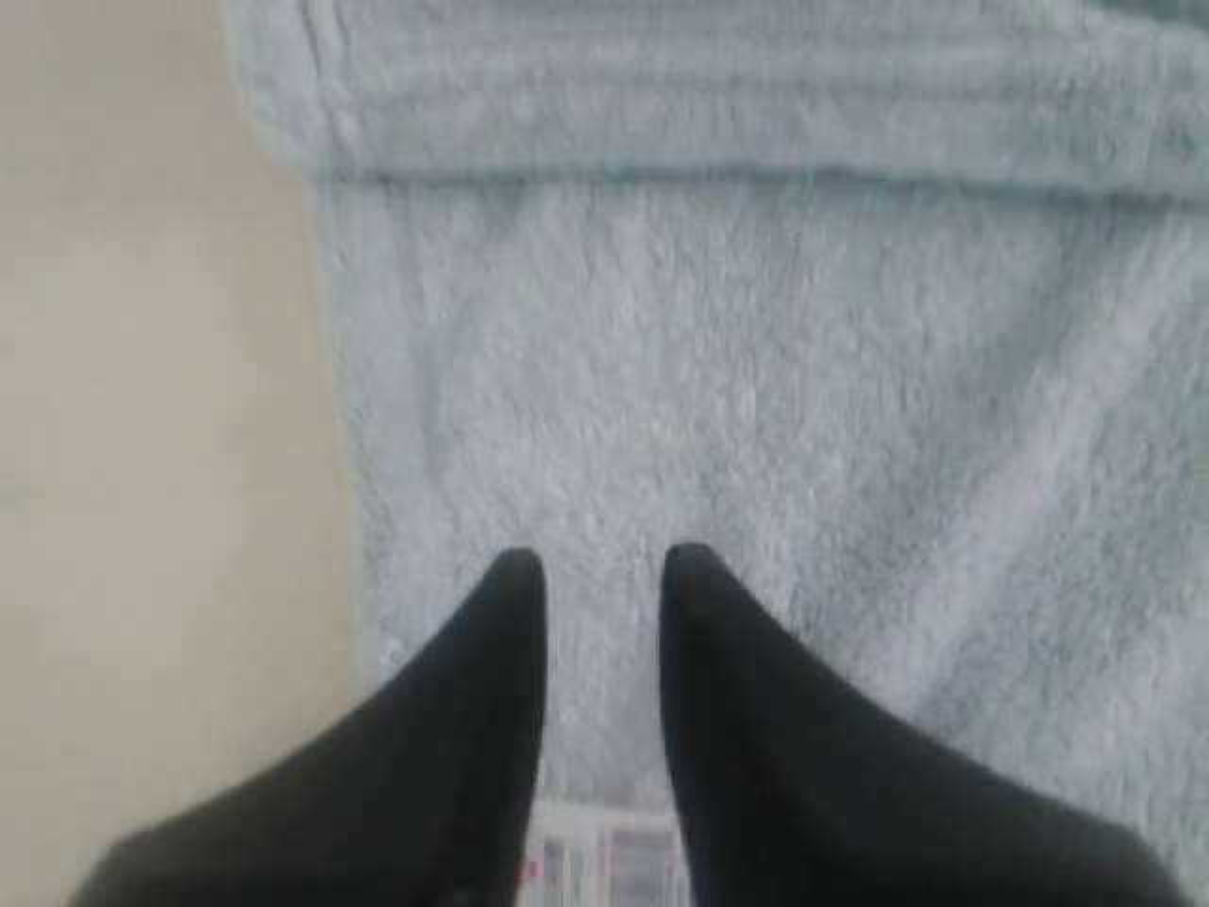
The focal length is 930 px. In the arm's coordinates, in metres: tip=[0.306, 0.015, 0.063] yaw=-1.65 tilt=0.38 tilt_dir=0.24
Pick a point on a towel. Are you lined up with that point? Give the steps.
Towel: pixel (817, 288)
Spot straight below the gripper: (656, 559)
Error right in the picture ≈ 0.034 m
Error up in the picture ≈ 0.058 m
Picture right, in the arm's axes = (cos(yaw), sin(yaw)) = (cos(-1.65), sin(-1.65)) = (-0.079, -0.997)
Picture up, in the arm's axes = (-sin(yaw), cos(yaw)) = (0.997, -0.079)
Move = error right × picture right + error up × picture up = 0.034 × (-0.079, -0.997) + 0.058 × (0.997, -0.079) = (0.055, -0.038) m
Goal = tip + move = (0.306, 0.015) + (0.055, -0.038) = (0.361, -0.023) m
Distance to move = √(0.055² + (-0.038)²) = 0.067 m
Lined up (within 0.02 m)? 0.067 ≥ 0.02, so no
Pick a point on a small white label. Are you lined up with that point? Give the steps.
Small white label: pixel (590, 855)
Spot straight below the gripper: (656, 559)
Error right in the picture ≈ -0.014 m
Error up in the picture ≈ -0.062 m
Picture right, in the arm's axes = (cos(yaw), sin(yaw)) = (cos(-1.65), sin(-1.65)) = (-0.079, -0.997)
Picture up, in the arm's axes = (-sin(yaw), cos(yaw)) = (0.997, -0.079)
Move = error right × picture right + error up × picture up = -0.014 × (-0.079, -0.997) + (-0.062) × (0.997, -0.079) = (-0.061, 0.019) m
Goal = tip + move = (0.306, 0.015) + (-0.061, 0.019) = (0.245, 0.034) m
Distance to move = √((-0.061)² + 0.019²) = 0.064 m
Lined up (within 0.02 m)? 0.064 ≥ 0.02, so no
